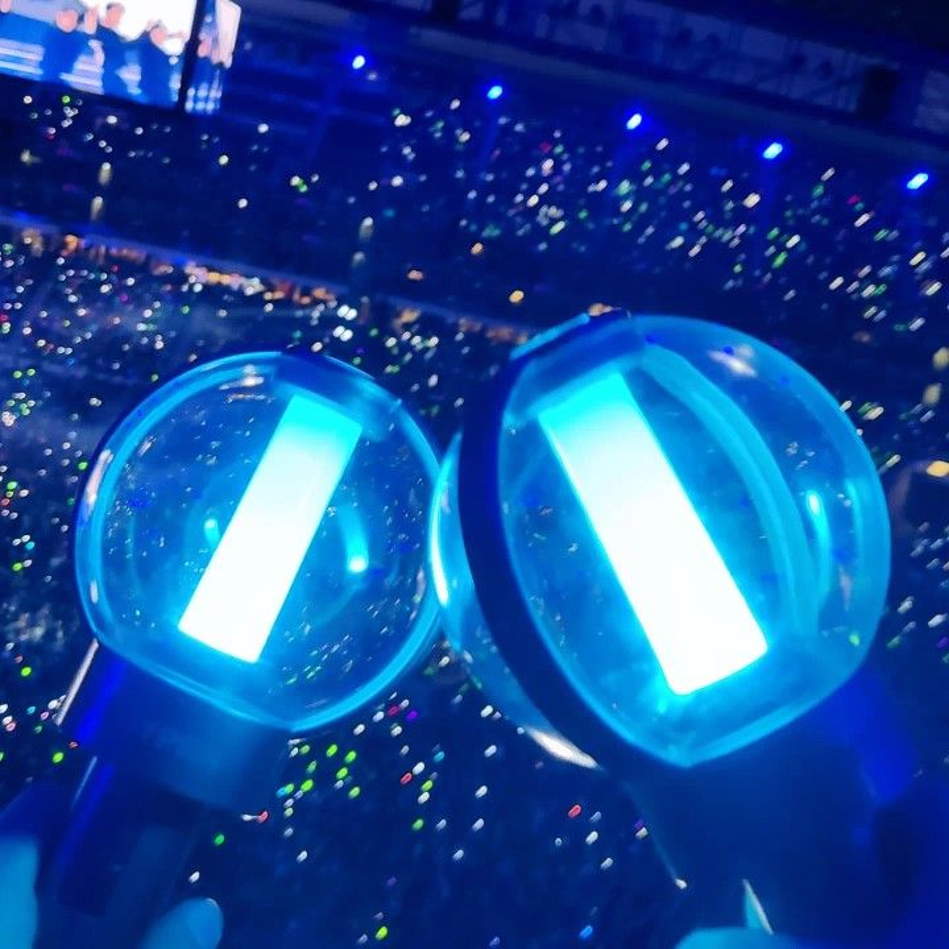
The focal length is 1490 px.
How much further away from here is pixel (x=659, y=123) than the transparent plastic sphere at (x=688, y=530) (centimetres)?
8.9 centimeters.
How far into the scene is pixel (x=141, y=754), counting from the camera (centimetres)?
32.4 centimeters.
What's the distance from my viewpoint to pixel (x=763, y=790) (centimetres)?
30.4 centimeters.
